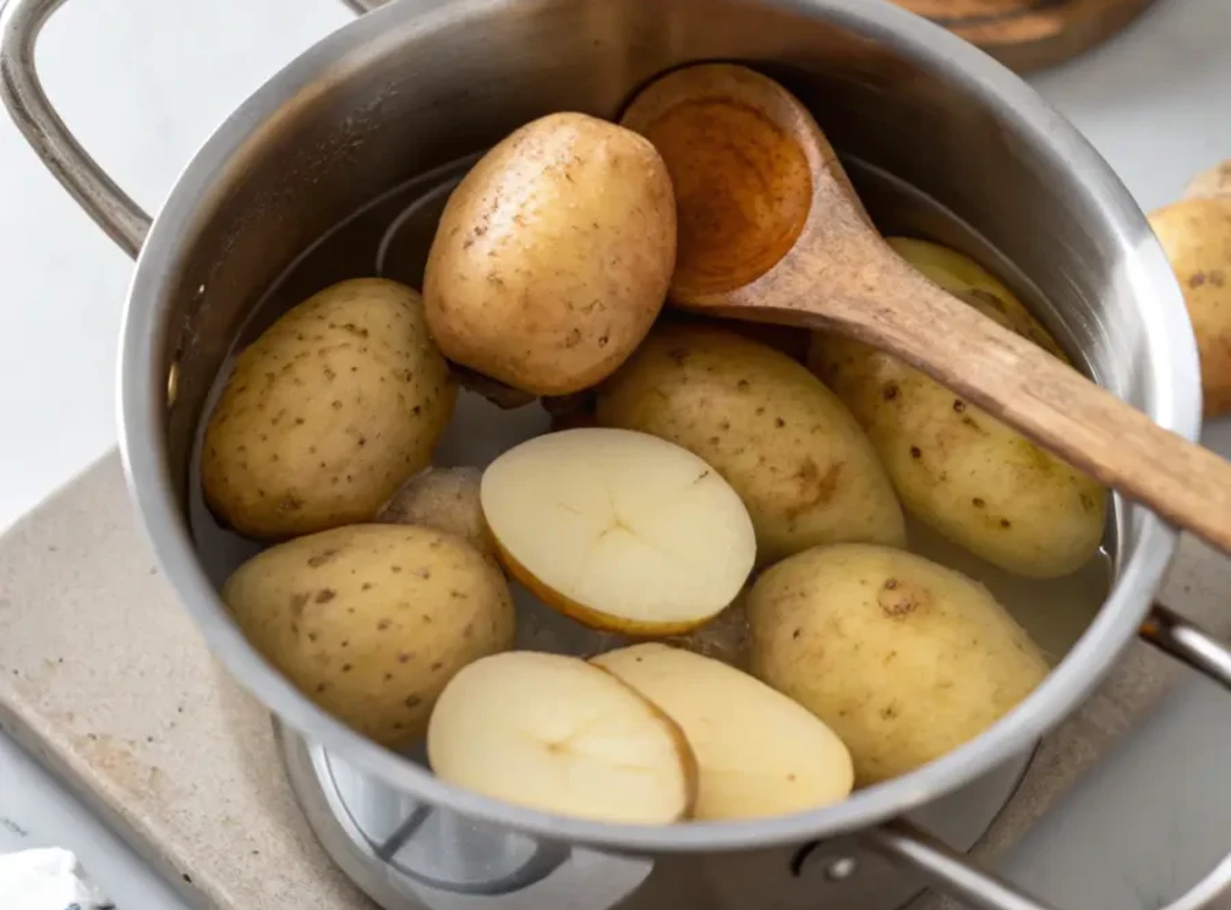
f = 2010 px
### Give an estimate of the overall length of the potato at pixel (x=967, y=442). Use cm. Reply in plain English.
Measured end to end, the potato at pixel (x=967, y=442) is approximately 9.2 cm.

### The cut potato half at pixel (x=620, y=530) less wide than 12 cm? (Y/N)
Y

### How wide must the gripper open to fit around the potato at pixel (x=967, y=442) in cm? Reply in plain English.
The true width of the potato at pixel (x=967, y=442) is 5.2 cm.

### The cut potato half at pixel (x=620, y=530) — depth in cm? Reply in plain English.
Looking through the camera, the cut potato half at pixel (x=620, y=530) is about 48.6 cm away.

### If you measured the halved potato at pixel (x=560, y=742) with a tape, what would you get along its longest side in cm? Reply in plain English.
The estimate for the length of the halved potato at pixel (x=560, y=742) is 5.7 cm.

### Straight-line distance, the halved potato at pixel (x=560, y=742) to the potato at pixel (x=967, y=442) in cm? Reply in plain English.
A straight line from the halved potato at pixel (x=560, y=742) to the potato at pixel (x=967, y=442) would be 13.5 cm long.

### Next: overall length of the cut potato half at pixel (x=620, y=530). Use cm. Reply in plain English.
The length of the cut potato half at pixel (x=620, y=530) is about 6.8 cm.

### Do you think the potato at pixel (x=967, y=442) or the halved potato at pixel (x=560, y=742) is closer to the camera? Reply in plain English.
Of the potato at pixel (x=967, y=442) and the halved potato at pixel (x=560, y=742), nearest the camera position is the halved potato.

